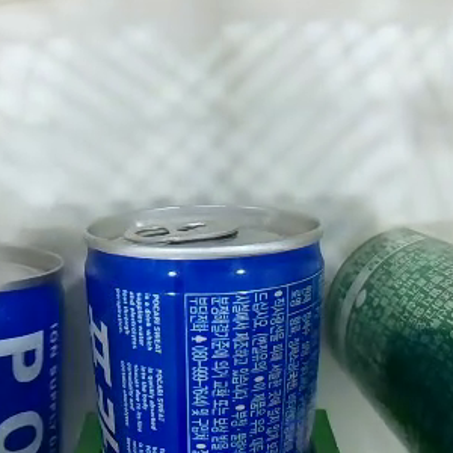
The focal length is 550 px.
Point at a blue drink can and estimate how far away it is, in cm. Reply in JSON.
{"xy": [206, 293], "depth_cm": 9.7}
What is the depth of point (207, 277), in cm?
9.6
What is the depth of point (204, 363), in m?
0.100
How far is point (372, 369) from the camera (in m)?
0.127
